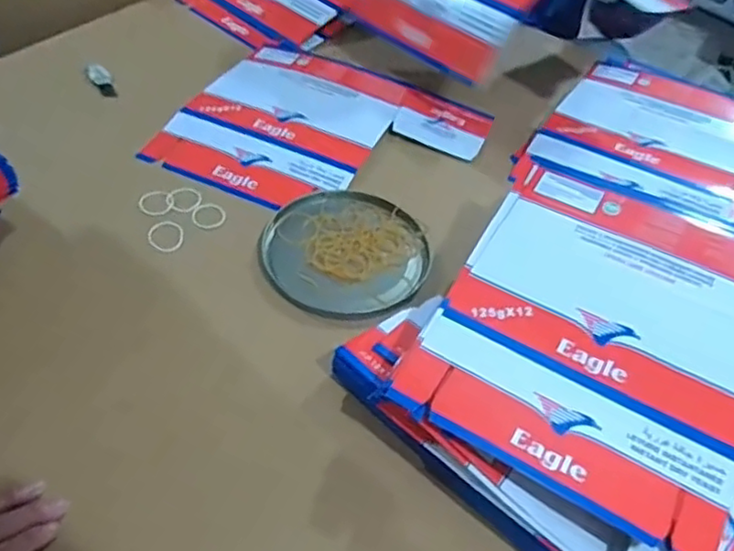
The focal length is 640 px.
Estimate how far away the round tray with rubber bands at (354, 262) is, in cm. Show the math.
Endpoints: (258, 255), (431, 255)
Physical size ≈ 17.8 cm
Size in the image = 431 - 258 = 173 px
Distance from the camera = focal length * physical size / size in the image = 640 * 17.8 / 173 = 65.8 cm
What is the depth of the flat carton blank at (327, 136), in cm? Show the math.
Endpoints: (138, 158), (492, 118)
Physical size ≈ 43.4 cm
Size in the image = sqrt((492 - 138)^2 + (158 - 118)^2) = 356 px
Distance from the camera = focal length * physical size / size in the image = 640 * 43.4 / 356 = 78.0 cm
